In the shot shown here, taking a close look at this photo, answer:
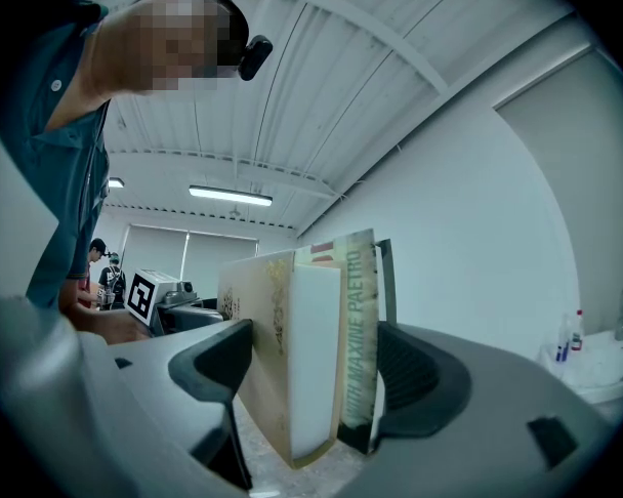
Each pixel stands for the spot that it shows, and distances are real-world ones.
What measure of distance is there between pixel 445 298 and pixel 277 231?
3656 millimetres

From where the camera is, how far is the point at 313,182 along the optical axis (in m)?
2.21

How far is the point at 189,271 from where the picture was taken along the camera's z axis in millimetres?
3038

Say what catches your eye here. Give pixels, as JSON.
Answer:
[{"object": "book", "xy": [308, 348]}]

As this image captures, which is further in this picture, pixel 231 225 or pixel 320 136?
pixel 231 225

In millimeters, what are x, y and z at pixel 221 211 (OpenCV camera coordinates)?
(-1961, -817, 3099)

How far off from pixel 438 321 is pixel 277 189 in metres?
2.65

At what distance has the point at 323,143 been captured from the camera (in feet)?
5.27

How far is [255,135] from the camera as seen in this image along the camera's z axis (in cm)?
146.0

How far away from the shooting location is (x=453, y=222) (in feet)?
2.99

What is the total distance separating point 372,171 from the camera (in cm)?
181.4

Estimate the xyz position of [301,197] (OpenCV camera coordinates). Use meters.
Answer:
(-0.175, -0.915, 2.666)

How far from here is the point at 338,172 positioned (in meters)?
2.06

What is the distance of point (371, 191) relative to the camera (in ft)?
5.98

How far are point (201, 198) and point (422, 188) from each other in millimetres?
3415

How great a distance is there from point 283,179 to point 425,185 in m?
1.72

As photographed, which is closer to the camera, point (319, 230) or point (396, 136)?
point (396, 136)

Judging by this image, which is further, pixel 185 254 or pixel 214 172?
pixel 185 254
